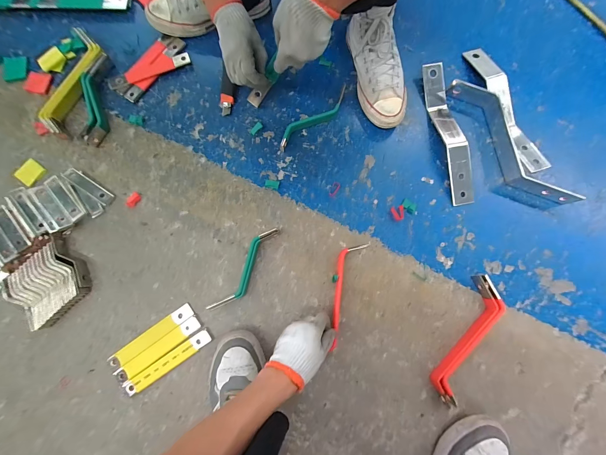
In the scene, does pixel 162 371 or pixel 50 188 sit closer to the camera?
pixel 162 371

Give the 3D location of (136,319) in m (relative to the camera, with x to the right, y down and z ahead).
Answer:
(-0.332, 0.183, 0.526)

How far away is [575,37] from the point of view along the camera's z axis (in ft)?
2.134

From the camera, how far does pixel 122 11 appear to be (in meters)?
0.638

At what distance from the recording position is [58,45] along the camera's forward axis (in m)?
0.646

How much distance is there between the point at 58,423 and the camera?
49.2 centimetres

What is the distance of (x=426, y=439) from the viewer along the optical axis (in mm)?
509

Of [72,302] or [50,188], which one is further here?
[50,188]

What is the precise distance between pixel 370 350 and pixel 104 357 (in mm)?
523

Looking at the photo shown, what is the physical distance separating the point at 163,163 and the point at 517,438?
92.1cm

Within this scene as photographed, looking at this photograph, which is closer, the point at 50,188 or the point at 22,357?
the point at 22,357

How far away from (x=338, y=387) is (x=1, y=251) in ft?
2.499

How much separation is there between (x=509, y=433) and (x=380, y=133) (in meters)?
0.670

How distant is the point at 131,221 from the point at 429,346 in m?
0.675

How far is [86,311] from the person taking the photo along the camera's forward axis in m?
0.523

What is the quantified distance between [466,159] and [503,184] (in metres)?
0.116

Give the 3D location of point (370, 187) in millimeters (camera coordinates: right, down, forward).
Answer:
(153, -92, 600)

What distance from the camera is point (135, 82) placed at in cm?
61.3

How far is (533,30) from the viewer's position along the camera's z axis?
2.146 ft

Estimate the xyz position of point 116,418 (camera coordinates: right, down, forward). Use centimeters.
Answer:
(-35.2, 36.0, 49.7)

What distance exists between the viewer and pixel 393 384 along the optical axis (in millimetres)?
529
